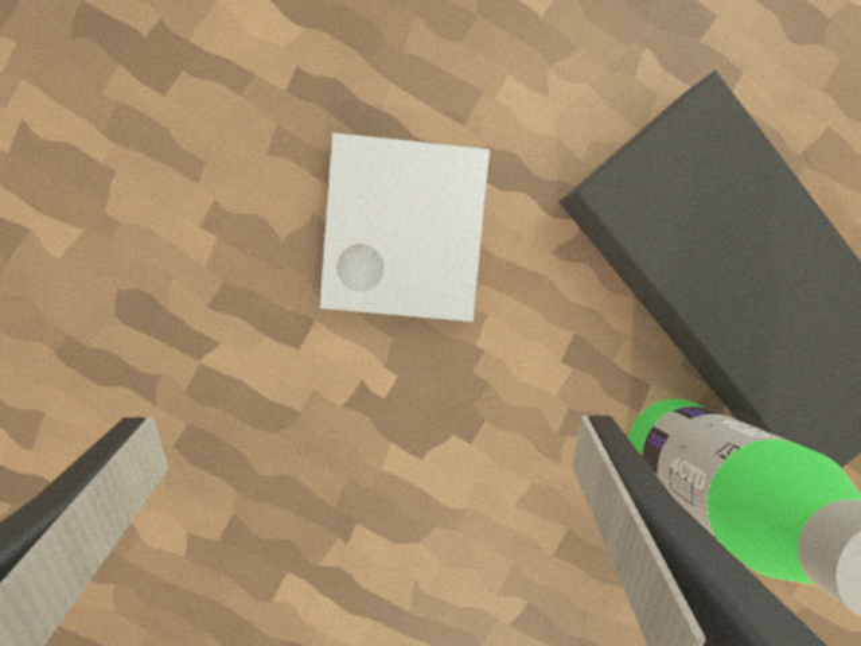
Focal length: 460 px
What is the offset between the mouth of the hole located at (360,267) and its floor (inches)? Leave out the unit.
0.4
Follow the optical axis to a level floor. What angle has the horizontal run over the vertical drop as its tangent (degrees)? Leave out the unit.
5
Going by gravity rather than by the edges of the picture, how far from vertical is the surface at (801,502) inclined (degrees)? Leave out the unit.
27
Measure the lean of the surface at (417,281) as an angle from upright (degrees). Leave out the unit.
90
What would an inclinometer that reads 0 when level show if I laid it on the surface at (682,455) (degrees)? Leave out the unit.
90
